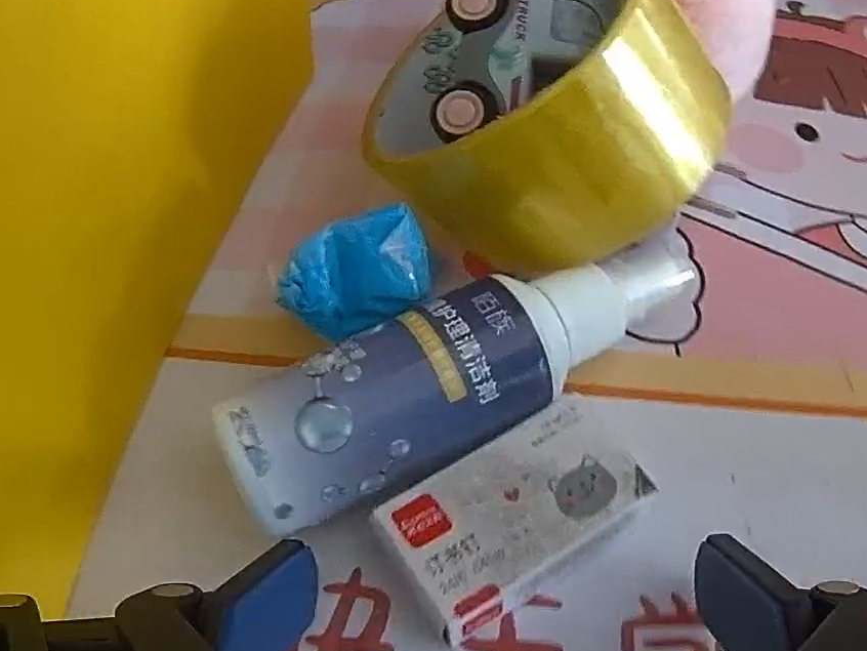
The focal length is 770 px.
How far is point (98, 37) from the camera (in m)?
0.13
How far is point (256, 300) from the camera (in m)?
0.20
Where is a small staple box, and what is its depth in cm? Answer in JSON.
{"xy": [518, 514], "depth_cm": 15.5}
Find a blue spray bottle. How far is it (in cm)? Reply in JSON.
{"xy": [404, 392], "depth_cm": 15.2}
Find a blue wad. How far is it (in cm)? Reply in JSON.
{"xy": [355, 267], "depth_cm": 16.1}
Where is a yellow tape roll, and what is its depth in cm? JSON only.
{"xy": [560, 130], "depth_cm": 14.9}
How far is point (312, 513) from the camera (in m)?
0.15
